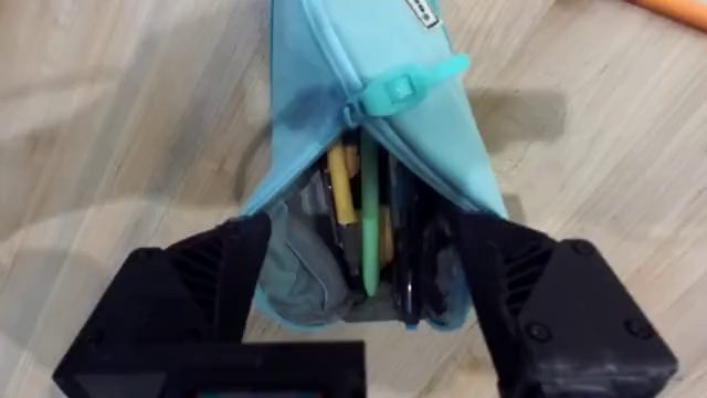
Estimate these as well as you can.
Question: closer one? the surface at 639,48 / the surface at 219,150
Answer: Should be the surface at 639,48.

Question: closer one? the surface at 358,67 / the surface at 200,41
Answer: Going with the surface at 358,67.

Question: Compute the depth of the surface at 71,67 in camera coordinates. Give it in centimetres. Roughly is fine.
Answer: Its depth is about 27 centimetres.

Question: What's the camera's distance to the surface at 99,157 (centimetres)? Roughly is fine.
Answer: It's about 29 centimetres away.

